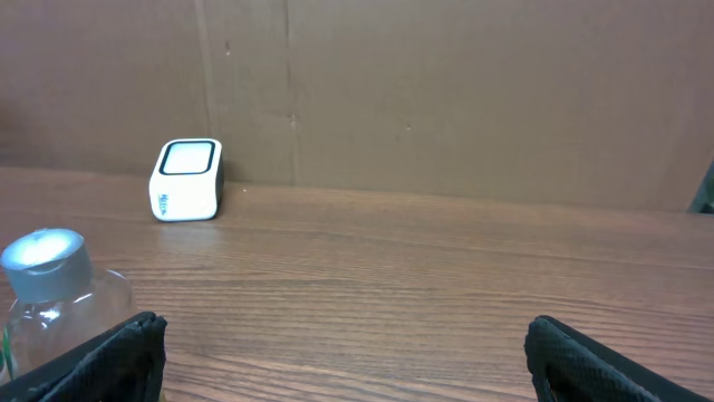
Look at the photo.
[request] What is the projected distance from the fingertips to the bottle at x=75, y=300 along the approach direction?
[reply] 6.9 cm.
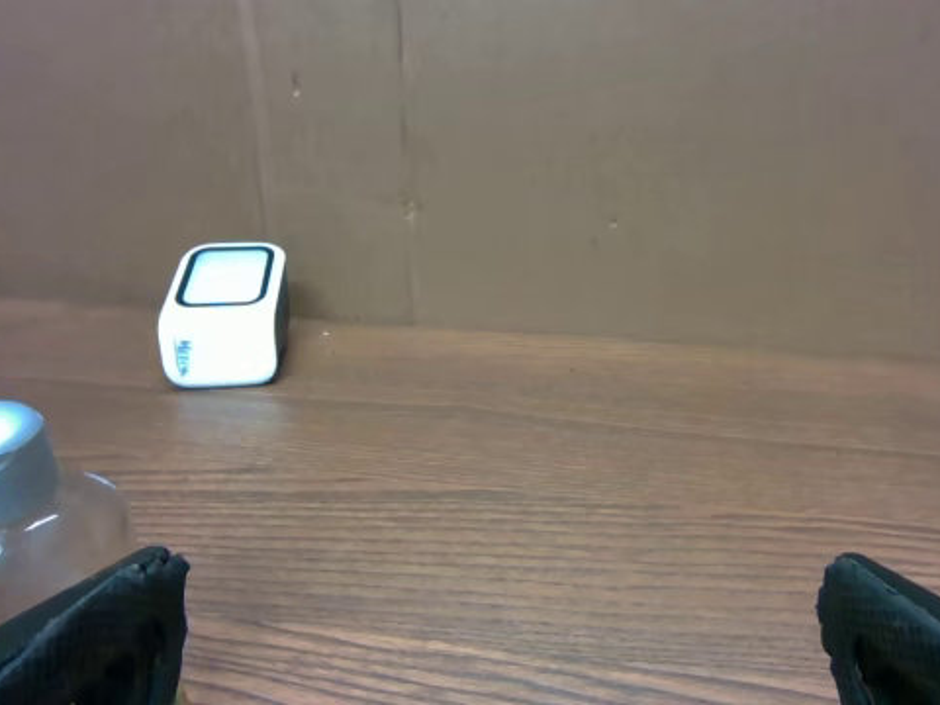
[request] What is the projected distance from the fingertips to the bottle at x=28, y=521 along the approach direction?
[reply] 6.9 cm.
